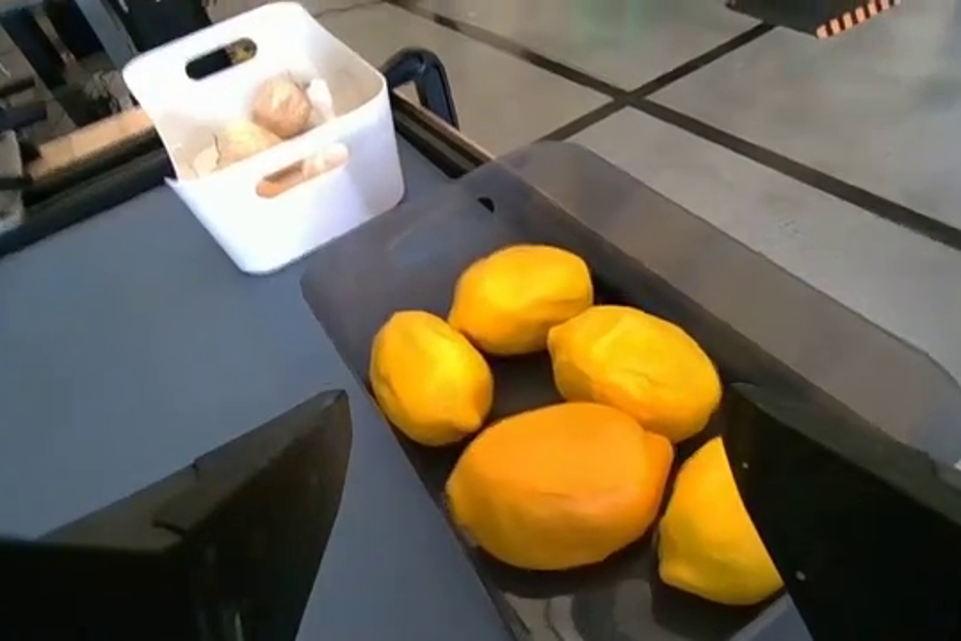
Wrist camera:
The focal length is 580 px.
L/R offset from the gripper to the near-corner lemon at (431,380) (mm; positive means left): 29
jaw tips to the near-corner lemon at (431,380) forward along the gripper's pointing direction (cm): 11.7
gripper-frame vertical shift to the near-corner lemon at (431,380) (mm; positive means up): -50
